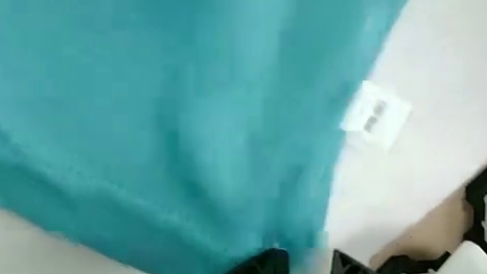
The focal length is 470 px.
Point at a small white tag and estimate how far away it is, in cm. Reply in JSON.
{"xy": [376, 116], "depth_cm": 15.2}
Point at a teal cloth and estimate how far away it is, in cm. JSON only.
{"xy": [164, 88], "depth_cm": 12.3}
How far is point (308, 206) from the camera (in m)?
0.162
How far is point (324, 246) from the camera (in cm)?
18.0
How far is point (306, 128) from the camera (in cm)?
14.2
